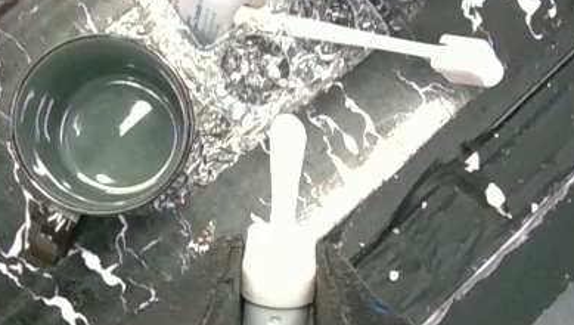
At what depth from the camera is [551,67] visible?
45.5cm

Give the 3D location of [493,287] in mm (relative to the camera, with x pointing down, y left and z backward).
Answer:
(87, -144, -442)

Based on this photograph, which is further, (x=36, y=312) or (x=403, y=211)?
(x=403, y=211)

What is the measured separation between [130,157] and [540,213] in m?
0.28

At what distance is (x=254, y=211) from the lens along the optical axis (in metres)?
0.42

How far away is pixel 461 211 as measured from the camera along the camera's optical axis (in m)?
0.44

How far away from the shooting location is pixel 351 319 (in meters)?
0.10

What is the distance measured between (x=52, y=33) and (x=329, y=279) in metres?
0.34

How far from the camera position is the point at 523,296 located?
0.45 meters

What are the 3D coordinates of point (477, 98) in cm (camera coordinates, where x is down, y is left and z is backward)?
(-4.5, -13.3, -44.7)

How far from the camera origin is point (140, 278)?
40.6 cm

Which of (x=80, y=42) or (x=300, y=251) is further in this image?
(x=80, y=42)

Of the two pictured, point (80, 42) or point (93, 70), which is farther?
point (93, 70)

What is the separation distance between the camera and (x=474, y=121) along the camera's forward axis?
44.7 cm

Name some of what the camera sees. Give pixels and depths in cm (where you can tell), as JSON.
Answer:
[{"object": "glittery clear tray", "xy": [263, 73]}, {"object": "grey-green cup", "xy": [102, 124], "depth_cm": 39.8}, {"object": "white toothbrush", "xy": [284, 166], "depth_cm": 15.5}]

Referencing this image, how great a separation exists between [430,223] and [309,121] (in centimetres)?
11.0

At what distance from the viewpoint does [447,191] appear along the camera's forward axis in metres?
0.44

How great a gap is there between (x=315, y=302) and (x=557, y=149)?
37.7 cm
